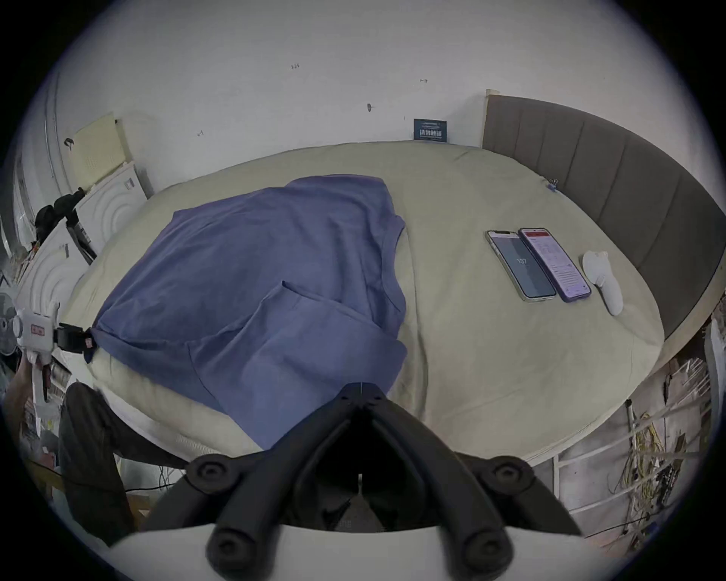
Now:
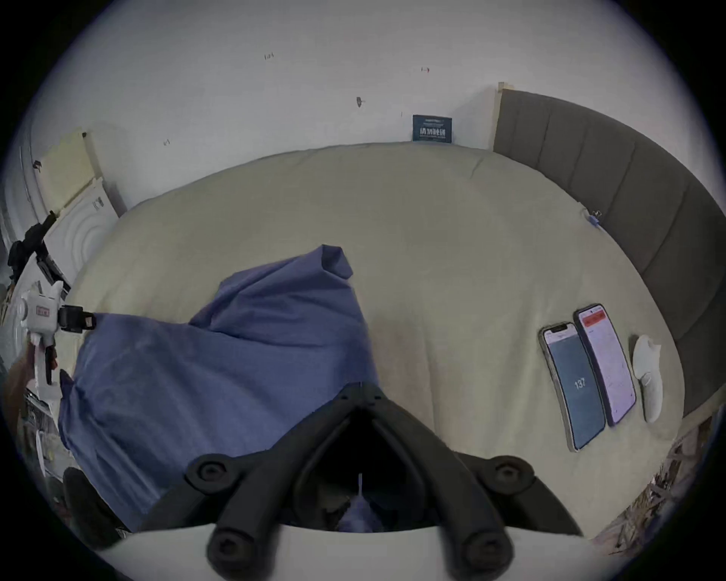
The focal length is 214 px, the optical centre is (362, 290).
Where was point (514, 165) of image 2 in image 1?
[494, 155]
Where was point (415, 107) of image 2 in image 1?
[416, 112]
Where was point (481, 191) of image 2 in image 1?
[458, 169]
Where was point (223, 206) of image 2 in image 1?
[263, 179]
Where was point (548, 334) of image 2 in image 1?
[491, 233]
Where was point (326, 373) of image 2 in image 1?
[348, 235]
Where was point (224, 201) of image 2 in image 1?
[263, 176]
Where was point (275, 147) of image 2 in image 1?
[297, 143]
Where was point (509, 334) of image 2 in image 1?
[462, 230]
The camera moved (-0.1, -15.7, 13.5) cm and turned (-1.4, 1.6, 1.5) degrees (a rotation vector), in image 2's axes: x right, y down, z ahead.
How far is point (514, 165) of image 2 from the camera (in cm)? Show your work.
Same point in image 1: (494, 155)
Lens distortion: too large to triangulate
Depth ≈ 49.8 cm
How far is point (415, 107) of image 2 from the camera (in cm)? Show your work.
Same point in image 1: (416, 112)
Lens distortion: too large to triangulate
Depth ≈ 66.1 cm
